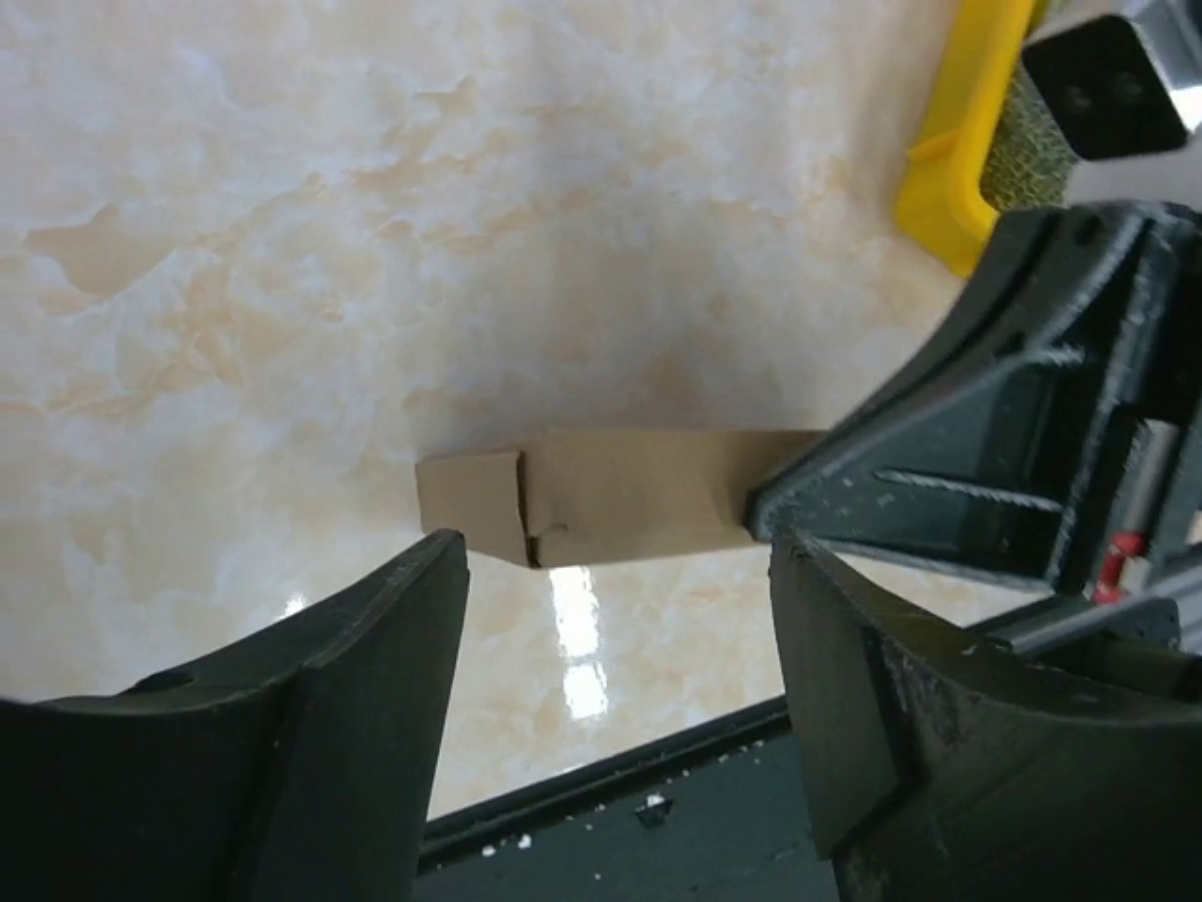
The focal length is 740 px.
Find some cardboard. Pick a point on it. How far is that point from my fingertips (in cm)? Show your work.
Where the fingertips would meet: at (615, 546), depth ~ 14.9 cm
Cardboard: at (573, 497), depth ~ 19.0 cm
Forward = object depth - fingertip depth = 19.0 - 14.9 = 4.1 cm
Right of the fingertips ~ -1.0 cm
Down from the fingertips ~ -0.8 cm
Total distance = sqrt(forward**2 + right**2 + down**2) = sqrt(4.1**2 + (-1.0)**2 + (-0.8)**2) = 4.3 cm
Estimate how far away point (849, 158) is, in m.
0.41
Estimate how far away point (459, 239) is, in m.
0.31
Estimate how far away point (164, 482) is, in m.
0.27
